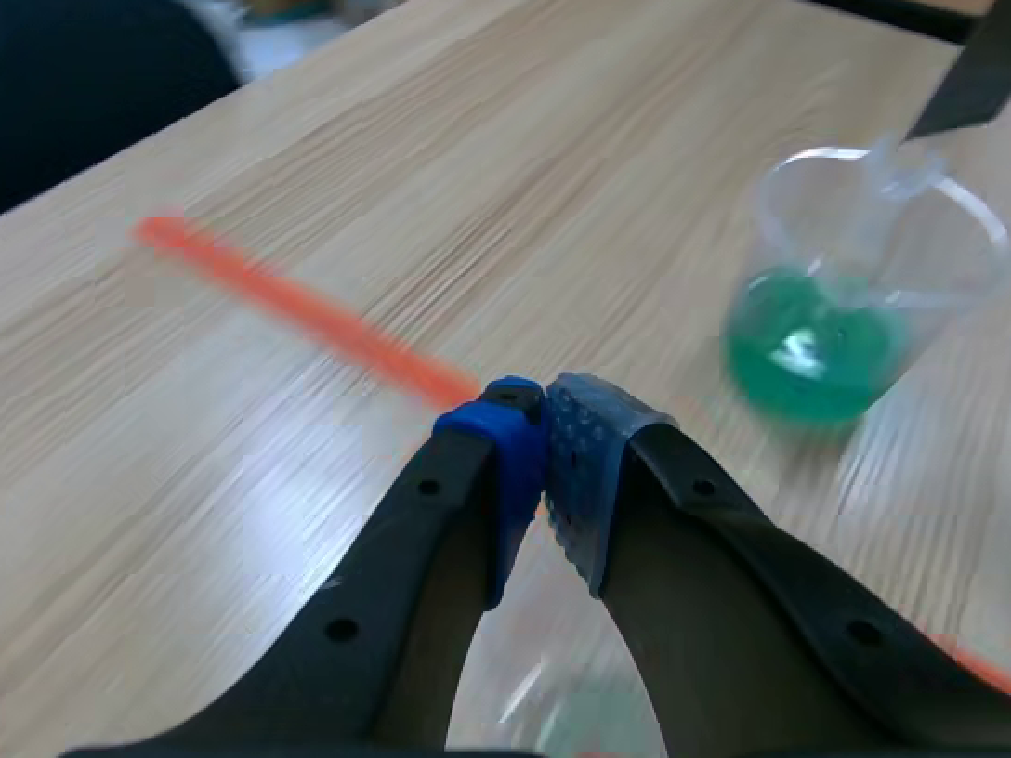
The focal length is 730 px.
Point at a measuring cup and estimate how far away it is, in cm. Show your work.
Pixel: (876, 249)
Edge pixels: (731, 373), (943, 172)
Size in pixels = sqrt((943 - 731)**2 + (373 - 172)**2) = 292 px
Actual size ~ 12.0 cm
Depth = focal length * actual size / size in pixels = 730 * 12.0 / 292 = 30.0 cm
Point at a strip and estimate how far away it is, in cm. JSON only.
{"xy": [281, 296], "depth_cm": 35.6}
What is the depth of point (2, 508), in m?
0.273
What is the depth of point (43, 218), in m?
0.383
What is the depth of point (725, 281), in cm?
38.2
